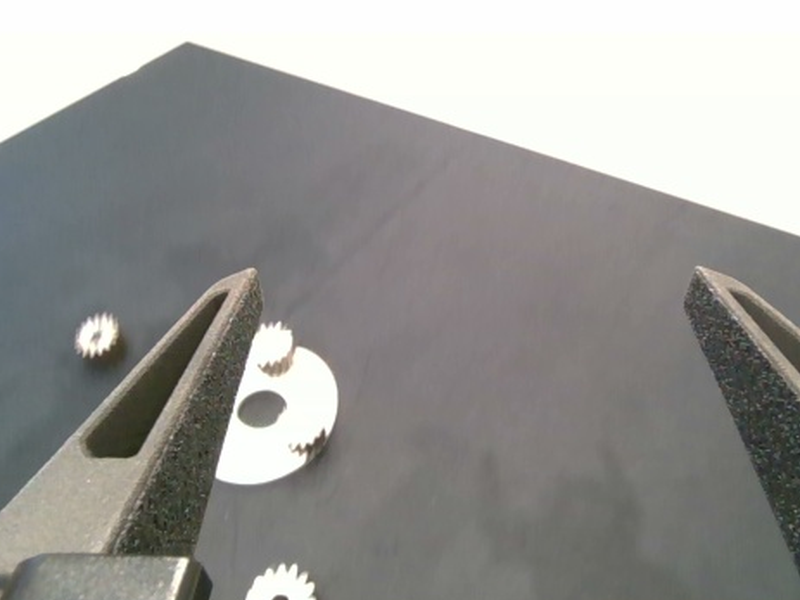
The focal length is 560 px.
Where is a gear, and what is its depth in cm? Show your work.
Location: (282, 585)
Edges: (253, 586), (313, 586)
Apparent size = 313 − 253 = 60 px
Real size ≈ 4.6 cm
Depth = focal length × real size / apparent size = 560 × 4.6 / 60 = 42.9 cm
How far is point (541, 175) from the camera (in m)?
0.747
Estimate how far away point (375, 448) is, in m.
0.505
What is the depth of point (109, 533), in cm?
6.6
